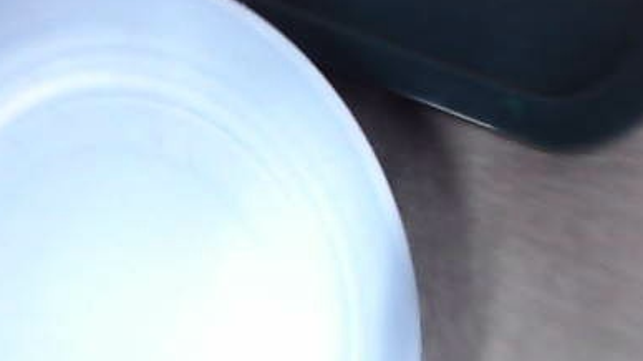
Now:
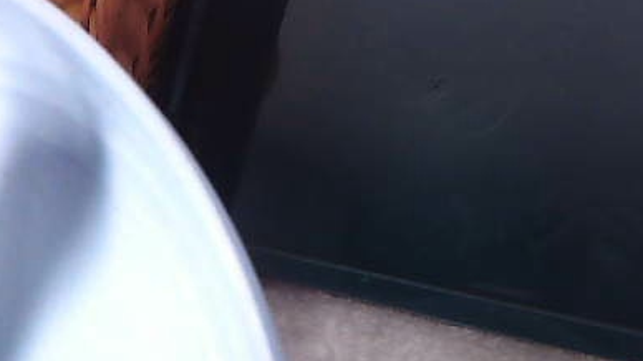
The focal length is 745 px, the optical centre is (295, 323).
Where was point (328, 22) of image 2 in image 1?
out of view
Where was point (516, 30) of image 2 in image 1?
out of view
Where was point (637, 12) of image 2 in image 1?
out of view
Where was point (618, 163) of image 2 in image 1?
out of view
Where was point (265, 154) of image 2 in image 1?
out of view
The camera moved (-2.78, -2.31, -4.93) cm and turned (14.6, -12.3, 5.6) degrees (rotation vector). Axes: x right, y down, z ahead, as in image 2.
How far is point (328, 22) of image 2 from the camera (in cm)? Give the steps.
Same point in image 1: out of view, so can't triangulate
Depth by eye ≈ 31.1 cm
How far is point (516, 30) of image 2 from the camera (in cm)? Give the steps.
Same point in image 1: out of view, so can't triangulate
Depth by eye ≈ 27.0 cm
